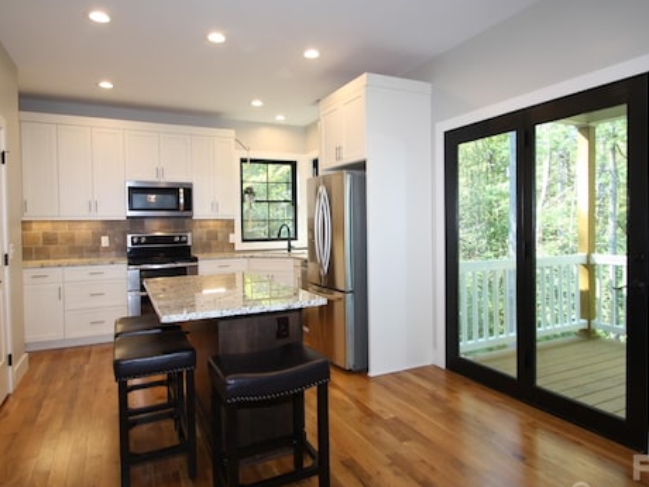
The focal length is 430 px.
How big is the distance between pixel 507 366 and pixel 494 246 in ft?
2.98

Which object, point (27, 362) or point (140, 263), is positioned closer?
point (27, 362)

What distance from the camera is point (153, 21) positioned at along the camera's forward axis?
2996mm

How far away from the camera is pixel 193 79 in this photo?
418cm

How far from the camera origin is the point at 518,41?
297 centimetres

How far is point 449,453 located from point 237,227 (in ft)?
13.6

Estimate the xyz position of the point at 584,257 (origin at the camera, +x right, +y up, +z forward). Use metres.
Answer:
(1.65, -0.09, 2.73)

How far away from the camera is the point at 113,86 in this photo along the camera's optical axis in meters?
4.38

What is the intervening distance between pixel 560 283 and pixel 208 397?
239 cm

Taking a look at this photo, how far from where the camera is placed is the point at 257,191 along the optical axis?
6.03 meters

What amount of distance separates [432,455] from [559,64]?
249 centimetres

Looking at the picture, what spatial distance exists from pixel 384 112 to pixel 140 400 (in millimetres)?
2983

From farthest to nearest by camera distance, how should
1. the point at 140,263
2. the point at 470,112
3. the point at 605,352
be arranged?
the point at 140,263, the point at 470,112, the point at 605,352

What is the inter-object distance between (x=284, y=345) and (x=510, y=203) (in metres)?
2.03

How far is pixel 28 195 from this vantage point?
4.60 meters

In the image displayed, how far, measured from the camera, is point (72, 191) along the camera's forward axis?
15.6 feet

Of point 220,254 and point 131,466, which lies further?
point 220,254

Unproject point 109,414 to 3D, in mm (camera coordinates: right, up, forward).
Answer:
(-1470, -1165, 2977)

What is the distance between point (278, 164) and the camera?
20.1 feet

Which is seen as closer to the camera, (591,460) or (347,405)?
(591,460)

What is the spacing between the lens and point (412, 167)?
3744mm

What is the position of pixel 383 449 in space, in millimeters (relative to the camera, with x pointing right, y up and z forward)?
(330, -1159, 2445)

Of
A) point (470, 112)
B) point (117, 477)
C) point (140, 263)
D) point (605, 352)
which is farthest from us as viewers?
point (140, 263)
